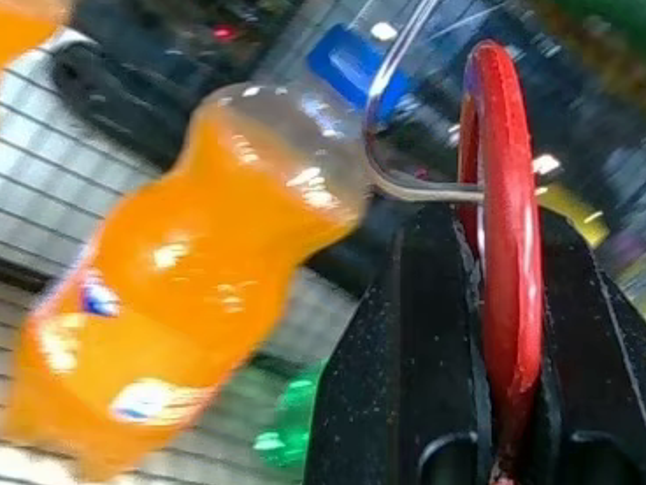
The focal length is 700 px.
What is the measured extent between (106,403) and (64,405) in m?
0.02

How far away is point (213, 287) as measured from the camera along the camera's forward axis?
221 millimetres

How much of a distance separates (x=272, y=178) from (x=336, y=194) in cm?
2.2

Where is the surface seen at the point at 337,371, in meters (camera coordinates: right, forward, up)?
(0.002, 0.071, -0.013)

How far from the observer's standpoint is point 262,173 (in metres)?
0.21

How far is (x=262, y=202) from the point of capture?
21.4 cm

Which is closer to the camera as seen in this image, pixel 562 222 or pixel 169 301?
pixel 562 222

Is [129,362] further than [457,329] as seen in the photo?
Yes

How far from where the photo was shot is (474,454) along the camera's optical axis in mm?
59

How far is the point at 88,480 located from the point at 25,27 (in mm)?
153

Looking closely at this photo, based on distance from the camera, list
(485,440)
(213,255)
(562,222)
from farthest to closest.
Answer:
(213,255), (562,222), (485,440)

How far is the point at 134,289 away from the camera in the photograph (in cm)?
23.0

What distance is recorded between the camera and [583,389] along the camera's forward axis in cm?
6.2

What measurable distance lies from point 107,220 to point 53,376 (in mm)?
55

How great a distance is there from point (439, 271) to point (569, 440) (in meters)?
0.02

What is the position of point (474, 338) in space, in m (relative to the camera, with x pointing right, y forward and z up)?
(0.015, 0.067, -0.009)

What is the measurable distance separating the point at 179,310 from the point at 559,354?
0.569 ft

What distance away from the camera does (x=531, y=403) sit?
0.07m

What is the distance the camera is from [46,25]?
0.20m

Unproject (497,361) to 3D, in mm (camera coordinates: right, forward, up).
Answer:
(16, 65, -11)

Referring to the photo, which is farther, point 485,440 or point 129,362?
point 129,362

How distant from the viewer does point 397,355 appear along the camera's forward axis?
0.211ft

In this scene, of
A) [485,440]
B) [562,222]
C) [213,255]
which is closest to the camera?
[485,440]
